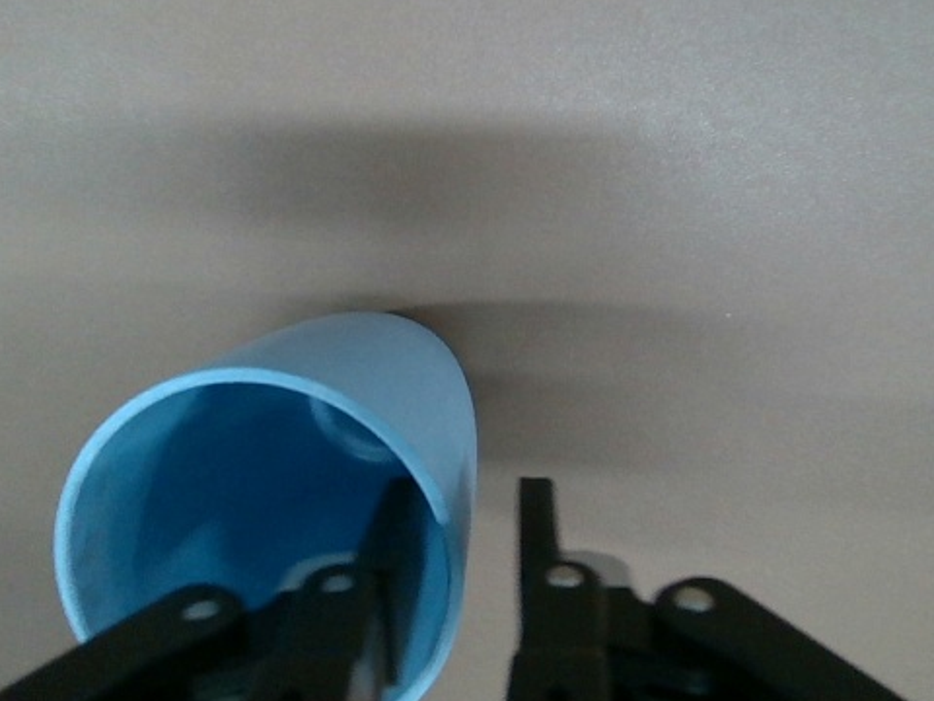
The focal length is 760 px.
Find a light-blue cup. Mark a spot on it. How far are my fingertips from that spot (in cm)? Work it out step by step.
Where the fingertips would meet: at (469, 520), depth ≈ 16.4 cm
Light-blue cup: at (248, 468), depth ≈ 21.2 cm
Forward = object depth − fingertip depth = 21.2 − 16.4 = 4.8 cm
Right of the fingertips ≈ -6.6 cm
Down from the fingertips ≈ 0.3 cm
Straight-line distance = √(forward² + right² + down²) = √(4.8² + (-6.6)² + 0.3²) = 8.2 cm
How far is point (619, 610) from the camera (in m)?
0.117
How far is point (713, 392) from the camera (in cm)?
23.7
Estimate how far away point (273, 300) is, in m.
0.243
